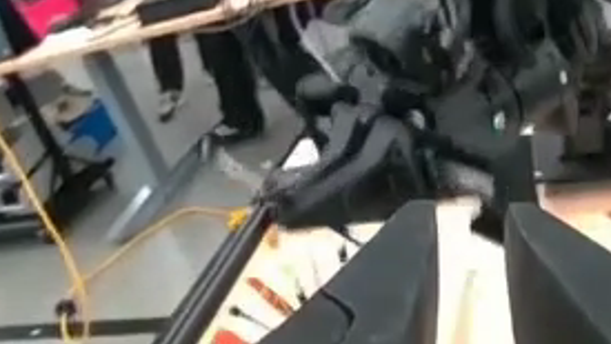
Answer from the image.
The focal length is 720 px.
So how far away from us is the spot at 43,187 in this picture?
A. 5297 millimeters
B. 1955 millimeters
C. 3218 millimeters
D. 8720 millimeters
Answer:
C
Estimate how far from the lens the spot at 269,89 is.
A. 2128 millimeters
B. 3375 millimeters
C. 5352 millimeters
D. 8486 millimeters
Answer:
B
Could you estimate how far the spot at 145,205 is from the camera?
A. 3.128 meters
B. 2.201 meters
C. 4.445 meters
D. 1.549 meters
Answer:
A
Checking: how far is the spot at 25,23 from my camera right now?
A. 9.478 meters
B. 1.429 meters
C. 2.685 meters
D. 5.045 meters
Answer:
C
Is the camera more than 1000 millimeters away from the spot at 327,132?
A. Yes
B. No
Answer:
B
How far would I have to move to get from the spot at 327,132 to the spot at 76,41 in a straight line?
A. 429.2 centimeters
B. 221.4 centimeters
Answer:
B
